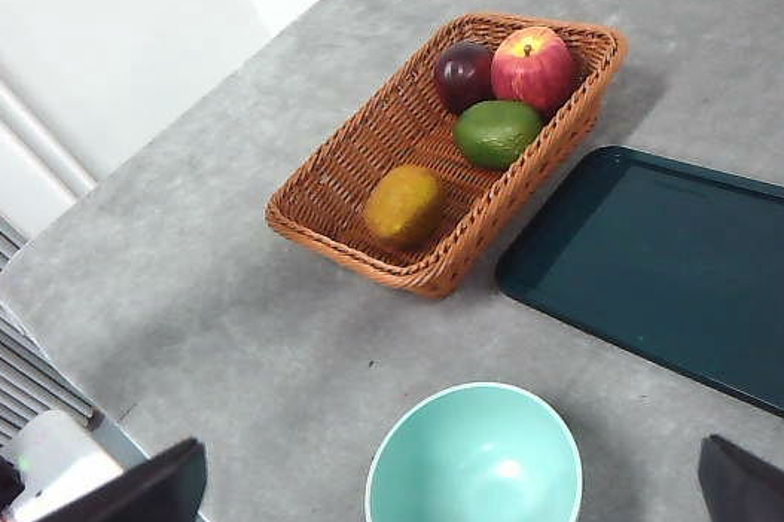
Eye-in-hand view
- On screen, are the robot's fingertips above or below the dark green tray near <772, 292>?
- Below
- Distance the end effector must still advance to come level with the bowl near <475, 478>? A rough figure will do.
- 24 cm
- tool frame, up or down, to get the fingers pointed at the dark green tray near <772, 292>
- Down
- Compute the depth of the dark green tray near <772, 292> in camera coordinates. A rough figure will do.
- 43 cm
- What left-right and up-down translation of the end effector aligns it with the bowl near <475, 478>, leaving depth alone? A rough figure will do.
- Right 1 cm / down 18 cm
